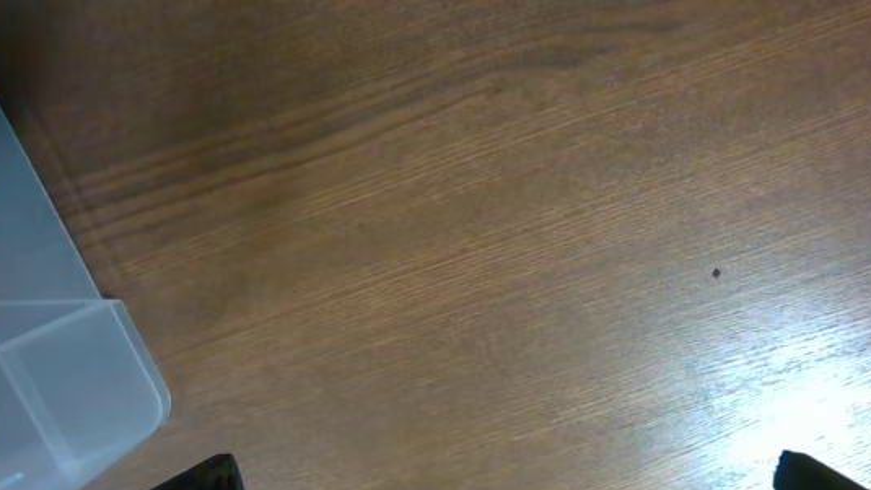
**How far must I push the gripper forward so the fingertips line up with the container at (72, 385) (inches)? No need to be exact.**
7 inches

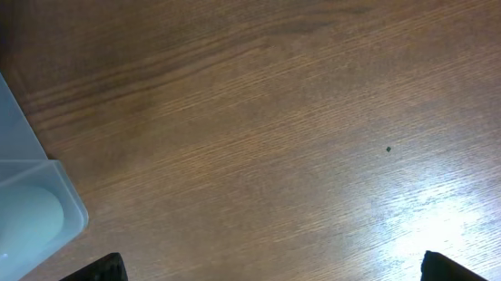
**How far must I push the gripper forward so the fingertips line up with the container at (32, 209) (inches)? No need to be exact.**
6 inches

